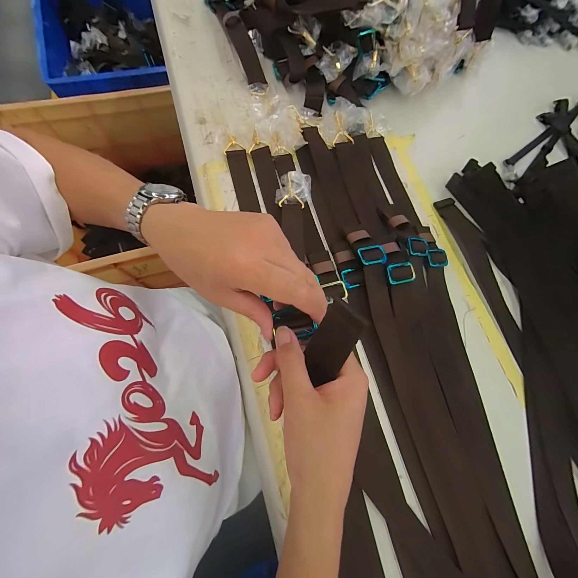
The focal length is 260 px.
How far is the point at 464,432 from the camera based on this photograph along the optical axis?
1.232 ft

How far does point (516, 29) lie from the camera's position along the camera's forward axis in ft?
2.109

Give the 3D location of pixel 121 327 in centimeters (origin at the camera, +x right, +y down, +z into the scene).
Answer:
(-15.1, 3.5, 23.5)

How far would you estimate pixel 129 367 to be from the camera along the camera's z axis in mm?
228

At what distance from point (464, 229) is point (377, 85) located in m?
0.339

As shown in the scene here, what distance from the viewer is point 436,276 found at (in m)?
0.433

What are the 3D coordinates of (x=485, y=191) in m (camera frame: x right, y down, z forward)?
(0.341, -0.169, 0.450)

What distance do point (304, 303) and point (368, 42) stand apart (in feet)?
1.739

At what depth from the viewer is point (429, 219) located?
47.9cm

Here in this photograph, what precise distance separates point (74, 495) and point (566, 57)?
1174 mm

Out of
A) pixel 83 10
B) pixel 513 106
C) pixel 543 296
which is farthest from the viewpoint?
pixel 83 10

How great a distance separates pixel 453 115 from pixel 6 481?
0.813m

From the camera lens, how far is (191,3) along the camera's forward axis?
22.64 inches

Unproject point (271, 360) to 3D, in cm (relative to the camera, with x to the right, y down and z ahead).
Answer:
(-1.6, 6.7, 24.4)

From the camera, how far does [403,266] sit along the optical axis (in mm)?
406

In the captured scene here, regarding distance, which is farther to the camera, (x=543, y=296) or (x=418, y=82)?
(x=418, y=82)

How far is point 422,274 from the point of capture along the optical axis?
42.3cm

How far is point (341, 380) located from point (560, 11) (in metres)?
1.030

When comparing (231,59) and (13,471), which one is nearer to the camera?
(13,471)

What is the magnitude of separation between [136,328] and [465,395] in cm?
45.4

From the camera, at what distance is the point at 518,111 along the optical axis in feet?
1.891

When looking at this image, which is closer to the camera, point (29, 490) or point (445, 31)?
point (29, 490)

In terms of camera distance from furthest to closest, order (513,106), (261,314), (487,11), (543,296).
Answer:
(513,106)
(487,11)
(543,296)
(261,314)
